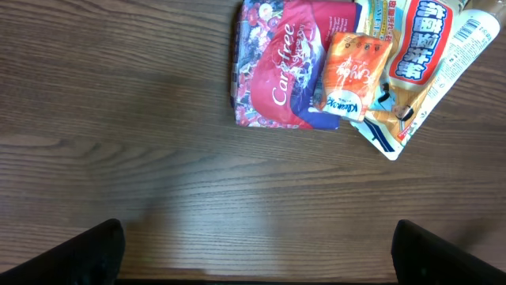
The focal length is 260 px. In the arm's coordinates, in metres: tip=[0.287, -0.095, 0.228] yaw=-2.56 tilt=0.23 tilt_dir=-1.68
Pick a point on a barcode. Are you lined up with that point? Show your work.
Barcode: pixel (471, 24)
Spot straight below the gripper: (225, 117)
Offset right in the image: about 0.271 m
Offset up in the image: about 0.112 m
Image right, in the arm's axes = (cos(yaw), sin(yaw)) = (cos(-2.56), sin(-2.56)) = (-0.836, -0.549)
Image up, in the arm's axes = (-sin(yaw), cos(yaw)) = (0.549, -0.836)
Move = offset right * image right + offset up * image up = 0.271 * (-0.836, -0.549) + 0.112 * (0.549, -0.836) = (-0.165, -0.242) m
New position = tip + move = (0.287, -0.095) + (-0.165, -0.242) = (0.122, -0.337) m
Distance to move = sqrt((-0.165)^2 + (-0.242)^2) = 0.293 m
Lined up (within 0.02 m)? 0.293 >= 0.02, so no
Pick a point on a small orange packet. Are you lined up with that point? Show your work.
Small orange packet: pixel (359, 51)
Spot straight below the gripper: (225, 117)
Offset right in the image: about 0.116 m
Offset up in the image: about 0.076 m
Image right, in the arm's axes = (cos(yaw), sin(yaw)) = (cos(-2.56), sin(-2.56)) = (-0.836, -0.549)
Image up, in the arm's axes = (-sin(yaw), cos(yaw)) = (0.549, -0.836)
Move = offset right * image right + offset up * image up = 0.116 * (-0.836, -0.549) + 0.076 * (0.549, -0.836) = (-0.055, -0.127) m
New position = tip + move = (0.287, -0.095) + (-0.055, -0.127) = (0.232, -0.222) m
Distance to move = sqrt((-0.055)^2 + (-0.127)^2) = 0.138 m
Lined up (within 0.02 m)? 0.138 >= 0.02, so no
